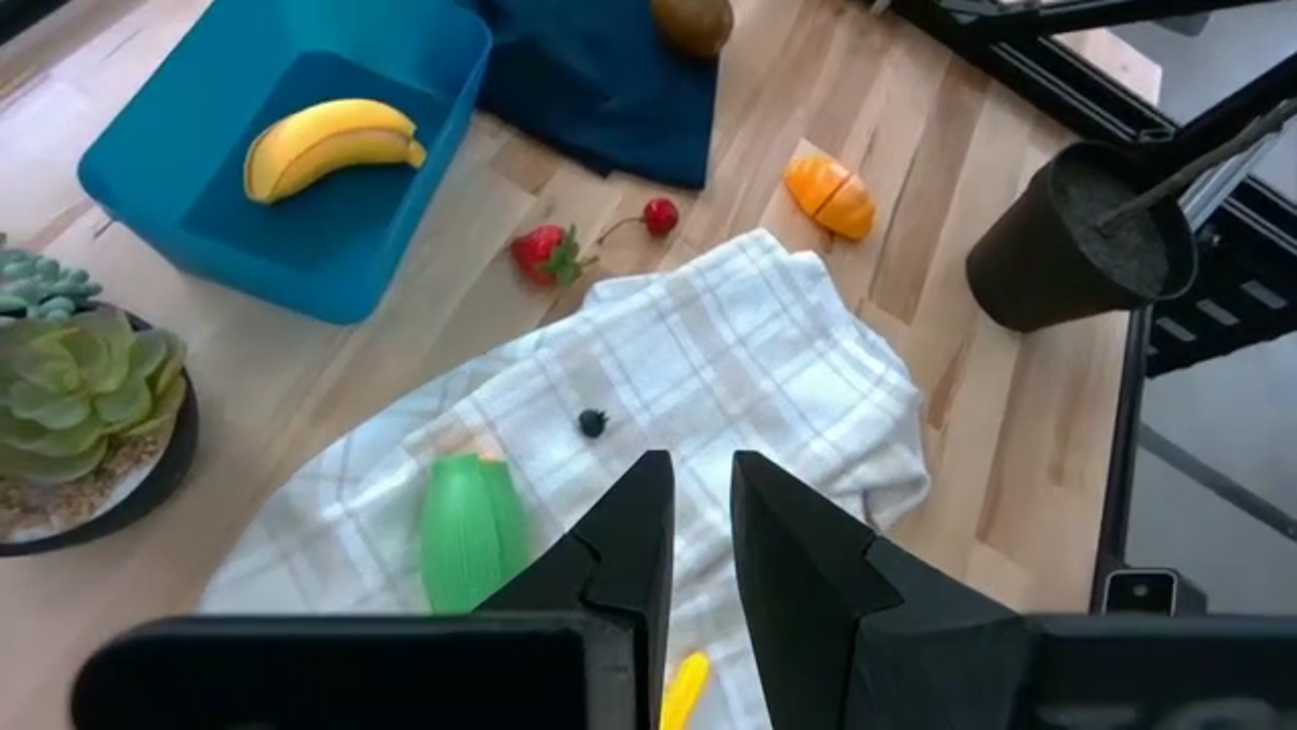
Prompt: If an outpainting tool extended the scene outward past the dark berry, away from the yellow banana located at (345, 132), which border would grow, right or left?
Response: right

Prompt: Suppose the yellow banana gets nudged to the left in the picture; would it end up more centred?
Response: no

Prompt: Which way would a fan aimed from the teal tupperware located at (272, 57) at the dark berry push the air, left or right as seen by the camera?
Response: right

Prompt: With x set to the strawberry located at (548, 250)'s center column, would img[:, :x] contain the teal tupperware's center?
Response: yes

